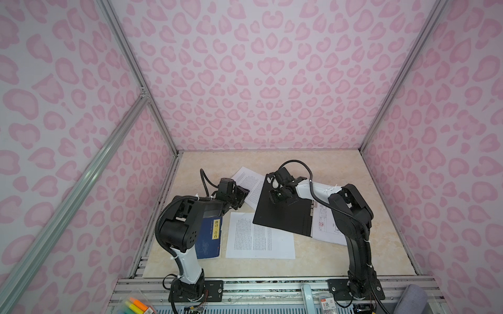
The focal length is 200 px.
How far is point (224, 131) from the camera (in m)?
1.165
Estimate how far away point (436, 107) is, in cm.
76.0
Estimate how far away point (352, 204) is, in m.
0.604
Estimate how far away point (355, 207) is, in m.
0.572
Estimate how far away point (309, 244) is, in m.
0.867
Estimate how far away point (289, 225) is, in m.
0.917
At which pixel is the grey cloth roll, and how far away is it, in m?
(413, 300), 0.695 m
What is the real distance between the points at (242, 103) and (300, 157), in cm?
46.7
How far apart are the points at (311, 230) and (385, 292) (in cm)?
34.0
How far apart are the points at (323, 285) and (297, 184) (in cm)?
41.2
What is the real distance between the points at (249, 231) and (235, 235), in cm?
6.9
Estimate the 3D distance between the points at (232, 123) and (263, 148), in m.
0.264
